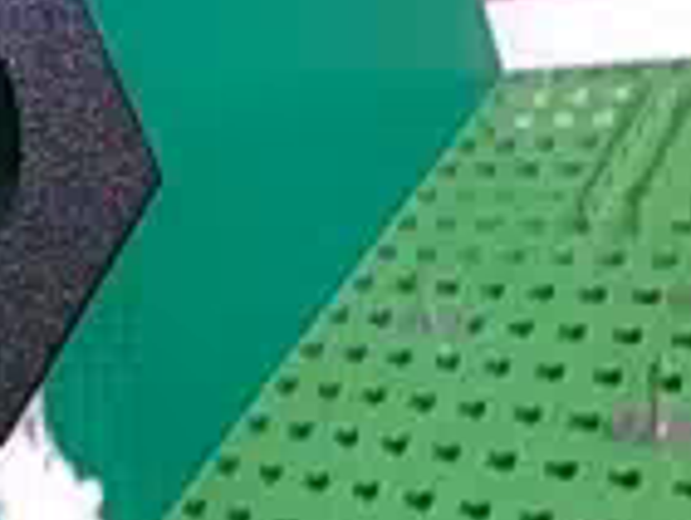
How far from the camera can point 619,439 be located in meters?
0.776

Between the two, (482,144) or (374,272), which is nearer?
(374,272)

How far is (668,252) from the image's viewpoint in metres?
0.935

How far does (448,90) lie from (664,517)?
2.173 ft

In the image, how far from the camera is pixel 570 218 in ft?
3.395

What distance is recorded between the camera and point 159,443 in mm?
894

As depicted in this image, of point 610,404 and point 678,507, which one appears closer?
point 678,507

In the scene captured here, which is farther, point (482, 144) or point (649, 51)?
point (649, 51)

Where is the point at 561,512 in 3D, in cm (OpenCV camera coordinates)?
(15.4, 18.1, 73.9)

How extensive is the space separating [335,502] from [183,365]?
18.6 cm

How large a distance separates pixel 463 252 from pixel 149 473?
0.377m

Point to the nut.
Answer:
(85,193)

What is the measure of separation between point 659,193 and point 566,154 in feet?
0.475

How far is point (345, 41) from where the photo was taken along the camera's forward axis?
109.1 centimetres

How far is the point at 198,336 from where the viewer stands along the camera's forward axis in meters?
0.929

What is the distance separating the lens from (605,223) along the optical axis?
1008 mm

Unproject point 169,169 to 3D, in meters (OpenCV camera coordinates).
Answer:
(-0.147, -0.075, 0.910)

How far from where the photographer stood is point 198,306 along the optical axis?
930 millimetres
